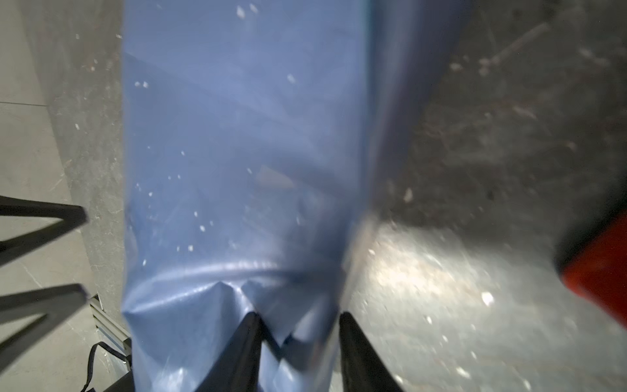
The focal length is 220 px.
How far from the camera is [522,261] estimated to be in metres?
0.103

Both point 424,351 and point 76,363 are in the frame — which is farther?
point 76,363

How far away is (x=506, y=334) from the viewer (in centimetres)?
11.2

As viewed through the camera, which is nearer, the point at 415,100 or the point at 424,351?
the point at 415,100

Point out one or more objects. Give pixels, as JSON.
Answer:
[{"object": "paper", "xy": [237, 135]}]

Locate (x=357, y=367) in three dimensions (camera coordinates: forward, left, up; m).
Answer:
(0.066, -0.017, -0.048)

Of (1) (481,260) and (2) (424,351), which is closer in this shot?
(1) (481,260)

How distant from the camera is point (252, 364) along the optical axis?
7.7 cm

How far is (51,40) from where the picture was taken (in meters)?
0.346

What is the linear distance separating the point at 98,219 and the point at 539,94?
56.2cm

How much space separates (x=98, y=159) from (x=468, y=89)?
1.509ft

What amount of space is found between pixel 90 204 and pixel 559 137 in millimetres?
587

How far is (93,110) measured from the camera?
31.5cm

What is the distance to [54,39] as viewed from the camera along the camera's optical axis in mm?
339

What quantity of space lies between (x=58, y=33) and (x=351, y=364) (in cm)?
53.4

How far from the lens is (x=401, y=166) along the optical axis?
0.121m

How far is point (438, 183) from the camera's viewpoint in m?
0.114

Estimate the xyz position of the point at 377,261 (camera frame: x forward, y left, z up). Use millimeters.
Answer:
(140, -47, -38)
